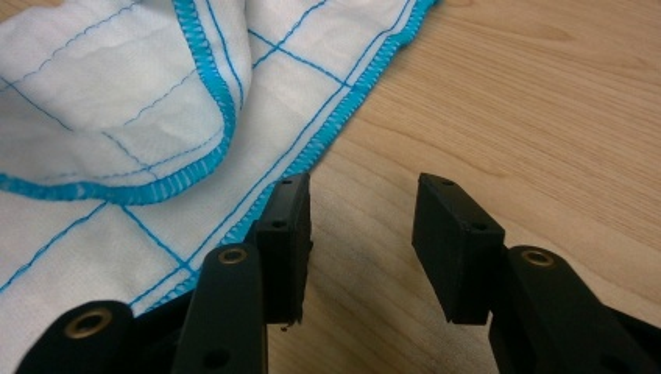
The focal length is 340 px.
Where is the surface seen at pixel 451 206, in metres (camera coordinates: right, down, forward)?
(0.027, 0.004, 0.075)

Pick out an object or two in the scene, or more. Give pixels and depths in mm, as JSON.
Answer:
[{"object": "cloth", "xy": [117, 117], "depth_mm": 134}]

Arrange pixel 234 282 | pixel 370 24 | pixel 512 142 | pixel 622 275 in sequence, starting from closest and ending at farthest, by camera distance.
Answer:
pixel 234 282 < pixel 622 275 < pixel 512 142 < pixel 370 24

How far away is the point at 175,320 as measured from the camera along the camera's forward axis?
6.6cm

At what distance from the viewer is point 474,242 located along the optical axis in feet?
0.221

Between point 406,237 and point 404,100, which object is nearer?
point 406,237

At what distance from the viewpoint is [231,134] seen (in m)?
0.127

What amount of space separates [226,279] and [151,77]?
11.9cm

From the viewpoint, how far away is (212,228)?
0.113 meters

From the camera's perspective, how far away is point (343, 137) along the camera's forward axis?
13.4 cm

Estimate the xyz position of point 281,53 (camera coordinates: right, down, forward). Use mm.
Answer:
(-22, -60, 152)

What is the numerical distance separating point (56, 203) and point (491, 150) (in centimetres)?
16.0

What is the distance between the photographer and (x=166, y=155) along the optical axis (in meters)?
0.126

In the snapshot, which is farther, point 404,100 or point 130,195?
point 404,100

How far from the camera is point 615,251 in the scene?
0.371 feet

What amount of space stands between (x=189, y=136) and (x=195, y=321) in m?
0.094

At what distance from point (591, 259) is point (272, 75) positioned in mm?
138

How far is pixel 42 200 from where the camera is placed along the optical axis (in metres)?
0.117
